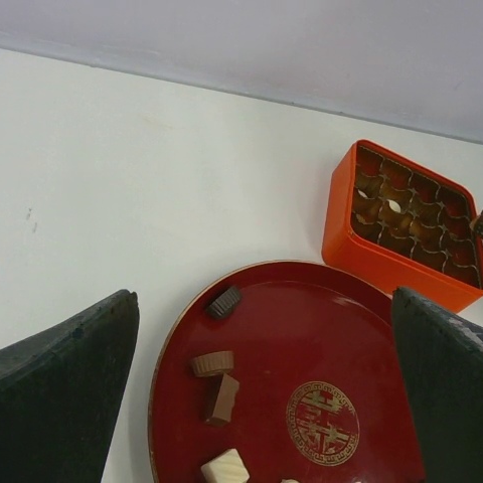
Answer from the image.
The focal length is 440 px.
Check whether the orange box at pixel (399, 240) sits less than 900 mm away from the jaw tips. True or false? true
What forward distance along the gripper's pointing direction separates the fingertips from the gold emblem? 46 mm
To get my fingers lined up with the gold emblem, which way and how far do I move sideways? right: 46 mm
